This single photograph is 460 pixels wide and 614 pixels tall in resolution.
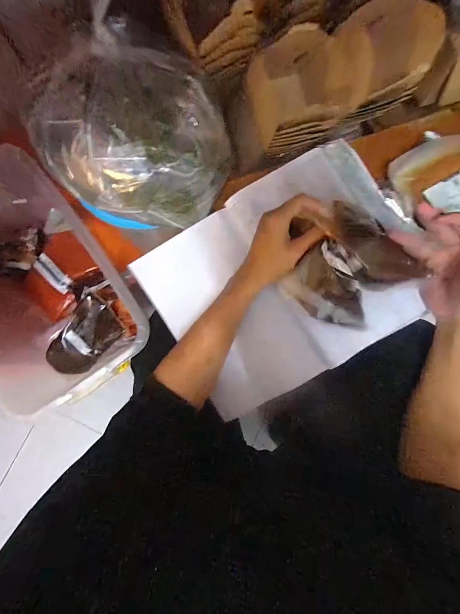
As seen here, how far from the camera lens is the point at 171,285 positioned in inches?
18.05

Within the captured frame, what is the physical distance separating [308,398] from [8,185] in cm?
66.6

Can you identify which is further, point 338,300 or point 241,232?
point 241,232

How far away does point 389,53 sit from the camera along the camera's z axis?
0.359 meters

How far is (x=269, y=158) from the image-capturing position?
47.2 cm

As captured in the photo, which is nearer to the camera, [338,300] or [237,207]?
[338,300]

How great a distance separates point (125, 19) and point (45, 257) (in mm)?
490

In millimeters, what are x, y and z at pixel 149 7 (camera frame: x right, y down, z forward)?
(-99, -368, 347)

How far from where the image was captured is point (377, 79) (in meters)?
0.377

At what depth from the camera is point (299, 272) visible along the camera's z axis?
0.371 m

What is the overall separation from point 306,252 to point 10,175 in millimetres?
580

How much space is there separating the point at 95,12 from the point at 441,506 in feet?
2.232

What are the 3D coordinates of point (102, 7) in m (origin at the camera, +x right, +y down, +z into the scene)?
(-0.154, -0.361, 0.340)

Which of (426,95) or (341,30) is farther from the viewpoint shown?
(426,95)

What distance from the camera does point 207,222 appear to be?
44.7 centimetres

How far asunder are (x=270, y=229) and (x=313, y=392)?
0.786 feet

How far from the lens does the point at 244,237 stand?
1.483 feet

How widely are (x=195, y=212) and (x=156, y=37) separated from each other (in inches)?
8.48

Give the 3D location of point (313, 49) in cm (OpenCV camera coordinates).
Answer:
(11.2, -34.7, 38.0)

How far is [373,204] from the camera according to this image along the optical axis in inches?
17.21

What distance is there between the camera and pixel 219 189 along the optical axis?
1.447 feet
